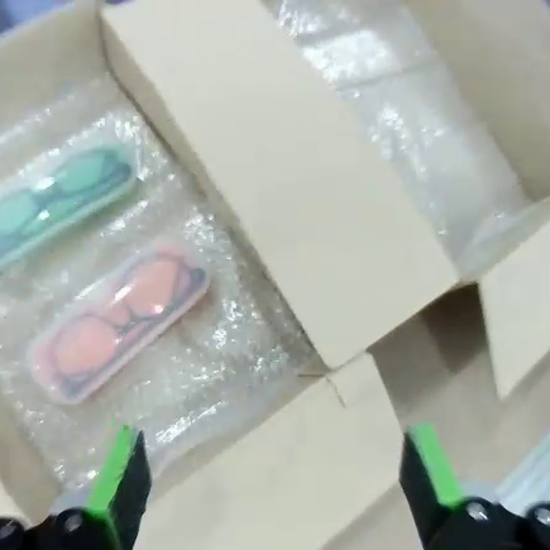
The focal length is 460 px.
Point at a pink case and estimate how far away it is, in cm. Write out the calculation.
Position in the image: (128, 306)
Edge pixels: (88, 288), (141, 350)
Span in the image = sqrt((141 - 88)^2 + (350 - 288)^2) = 82 px
True span: about 7.0 cm
Distance = focal length * true span / span in the image = 460 * 7.0 / 82 = 39.3 cm
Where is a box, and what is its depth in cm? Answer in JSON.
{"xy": [323, 455], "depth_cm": 31.5}
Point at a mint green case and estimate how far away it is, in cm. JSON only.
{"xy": [13, 224], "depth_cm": 36.8}
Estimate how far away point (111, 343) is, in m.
0.371
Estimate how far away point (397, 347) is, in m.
0.421
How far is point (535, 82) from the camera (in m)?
0.547
